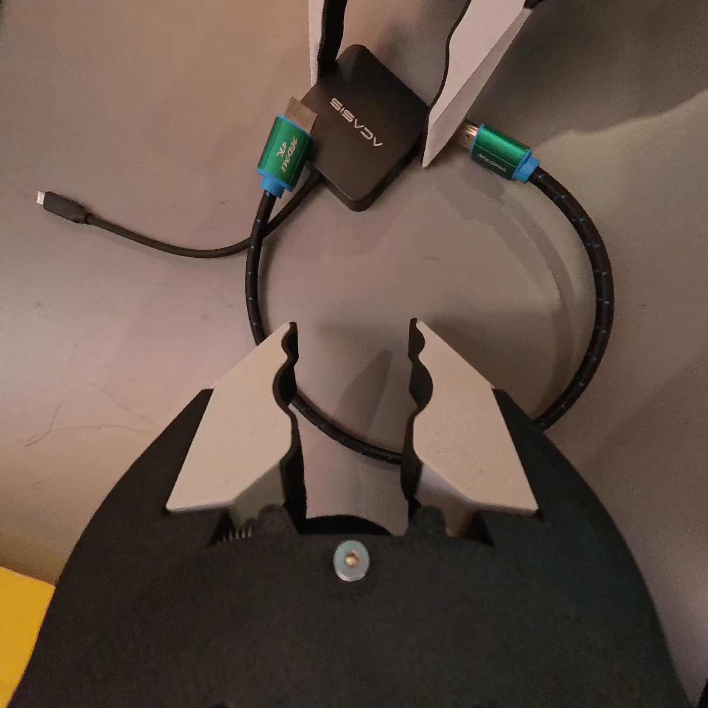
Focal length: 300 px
Tell me how far it is between point [159, 385] and point [207, 360]. (in cm) Digits only.
3.4

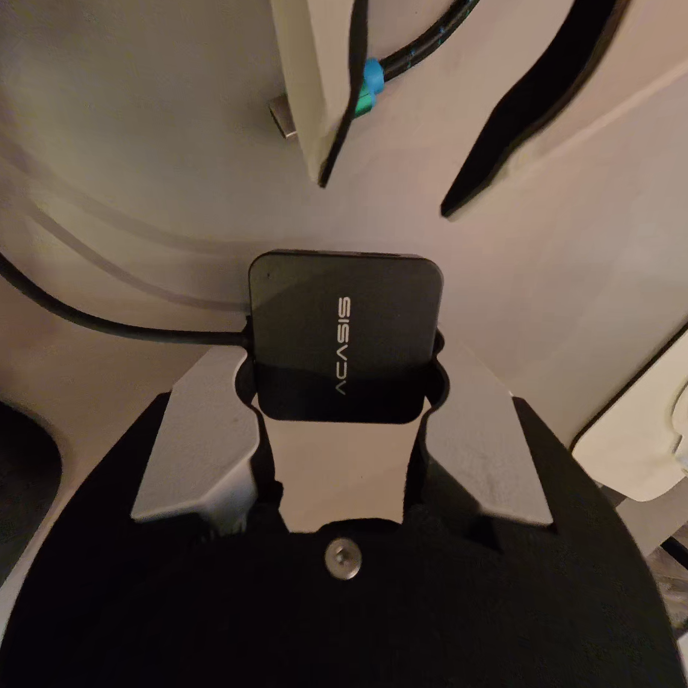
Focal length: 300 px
Tell me how far it is between point [424, 153] and point [524, 487]. (in cm) Digits only.
13.8

